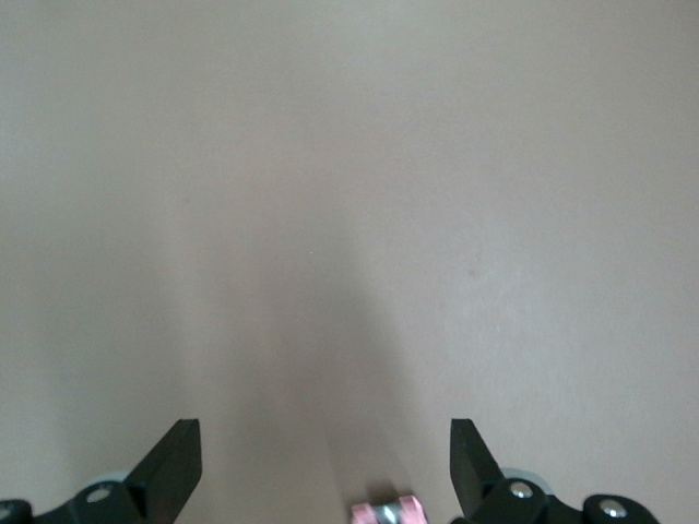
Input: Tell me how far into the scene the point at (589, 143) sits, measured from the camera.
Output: I'd say 334 mm.
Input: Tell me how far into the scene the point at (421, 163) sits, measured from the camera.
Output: I'd say 352 mm.
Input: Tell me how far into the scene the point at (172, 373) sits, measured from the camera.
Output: I'd say 356 mm.
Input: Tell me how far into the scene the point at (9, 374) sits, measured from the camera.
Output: I'd say 374 mm.
